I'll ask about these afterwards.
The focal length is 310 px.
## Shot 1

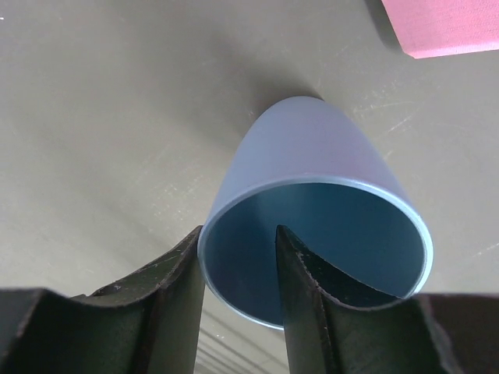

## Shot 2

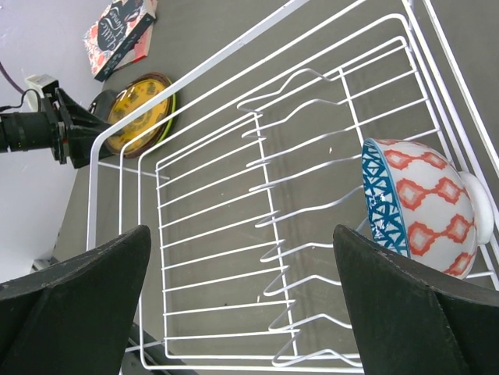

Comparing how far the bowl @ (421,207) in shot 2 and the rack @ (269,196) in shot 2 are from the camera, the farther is the rack.
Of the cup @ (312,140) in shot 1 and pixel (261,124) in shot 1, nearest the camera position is the cup @ (312,140) in shot 1.
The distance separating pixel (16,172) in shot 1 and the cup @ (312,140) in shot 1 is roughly 208mm.
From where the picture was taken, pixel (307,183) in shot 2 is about 342mm away.
